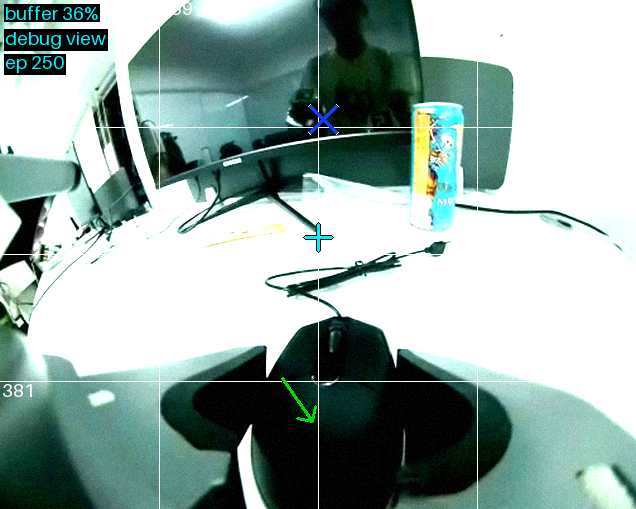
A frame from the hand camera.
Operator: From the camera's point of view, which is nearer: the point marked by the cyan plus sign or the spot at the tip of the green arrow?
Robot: That's the spot at the tip of the green arrow.
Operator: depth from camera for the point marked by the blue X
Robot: Maybe 22.9 centimetres.
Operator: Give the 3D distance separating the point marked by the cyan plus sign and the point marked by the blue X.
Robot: Roughly 16.5 centimetres.
